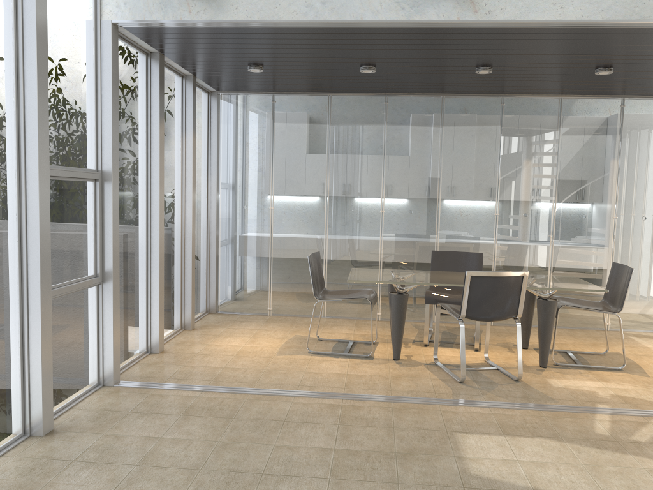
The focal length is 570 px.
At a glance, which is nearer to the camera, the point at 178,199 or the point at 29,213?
the point at 29,213

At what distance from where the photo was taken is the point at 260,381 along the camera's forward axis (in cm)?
449

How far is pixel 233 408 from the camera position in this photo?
392cm

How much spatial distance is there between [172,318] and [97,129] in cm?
234

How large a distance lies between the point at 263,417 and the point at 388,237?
11.2ft

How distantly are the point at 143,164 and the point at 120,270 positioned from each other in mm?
988

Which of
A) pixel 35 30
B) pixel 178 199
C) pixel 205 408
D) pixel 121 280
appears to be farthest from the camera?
pixel 178 199

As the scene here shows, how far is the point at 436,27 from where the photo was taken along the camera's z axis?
3.97 m

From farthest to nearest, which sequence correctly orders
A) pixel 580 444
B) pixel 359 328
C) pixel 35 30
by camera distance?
pixel 359 328, pixel 580 444, pixel 35 30

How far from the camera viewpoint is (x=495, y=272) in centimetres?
448

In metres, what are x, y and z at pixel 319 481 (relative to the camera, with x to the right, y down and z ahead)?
(-0.04, 1.23, 2.94)

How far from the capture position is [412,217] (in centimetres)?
672

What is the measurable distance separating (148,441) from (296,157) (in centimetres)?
413

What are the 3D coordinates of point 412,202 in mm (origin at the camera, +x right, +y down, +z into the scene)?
(1025, -503, 6709)

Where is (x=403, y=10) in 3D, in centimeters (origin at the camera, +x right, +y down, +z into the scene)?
(53, -161, 388)

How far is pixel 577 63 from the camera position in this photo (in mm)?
4954

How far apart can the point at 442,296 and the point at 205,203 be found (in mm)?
3058

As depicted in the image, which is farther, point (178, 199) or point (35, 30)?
point (178, 199)

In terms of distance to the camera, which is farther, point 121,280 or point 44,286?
point 121,280

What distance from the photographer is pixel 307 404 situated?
13.2 feet

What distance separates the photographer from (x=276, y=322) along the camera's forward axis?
6.60 meters

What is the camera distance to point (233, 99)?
6.81m

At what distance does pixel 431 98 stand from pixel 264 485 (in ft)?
16.4
